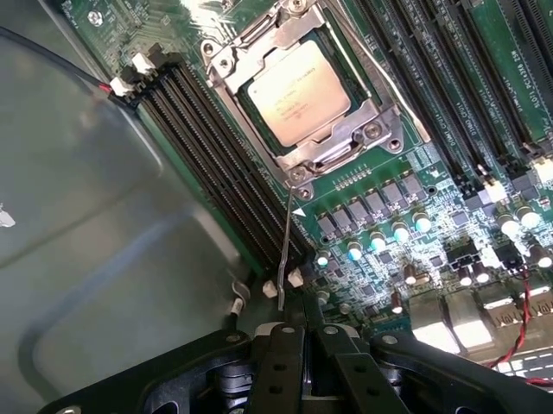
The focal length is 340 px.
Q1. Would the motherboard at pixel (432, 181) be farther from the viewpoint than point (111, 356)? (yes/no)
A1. yes

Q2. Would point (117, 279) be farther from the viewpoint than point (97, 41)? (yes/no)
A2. no

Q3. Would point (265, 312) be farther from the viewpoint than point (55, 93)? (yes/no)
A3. yes

